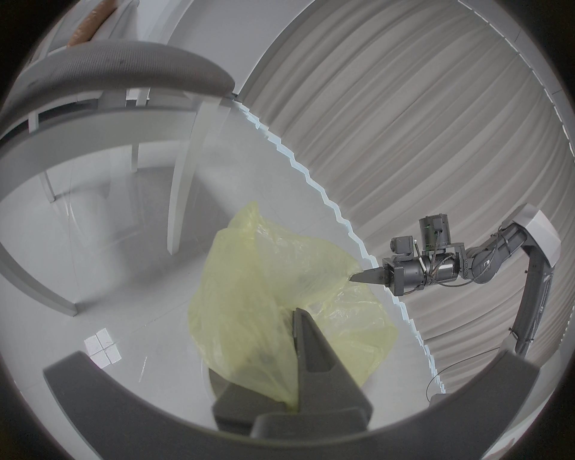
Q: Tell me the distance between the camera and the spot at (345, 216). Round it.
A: 1.3m
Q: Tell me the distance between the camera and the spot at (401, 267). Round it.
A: 0.2m
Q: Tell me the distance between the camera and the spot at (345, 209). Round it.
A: 1.3m
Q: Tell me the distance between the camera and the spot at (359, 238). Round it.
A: 1.3m
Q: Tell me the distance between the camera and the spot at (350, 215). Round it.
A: 1.3m
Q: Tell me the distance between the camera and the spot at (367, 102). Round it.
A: 0.9m
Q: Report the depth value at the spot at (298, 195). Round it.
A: 1.1m
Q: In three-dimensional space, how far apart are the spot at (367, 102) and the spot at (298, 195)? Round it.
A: 0.9m
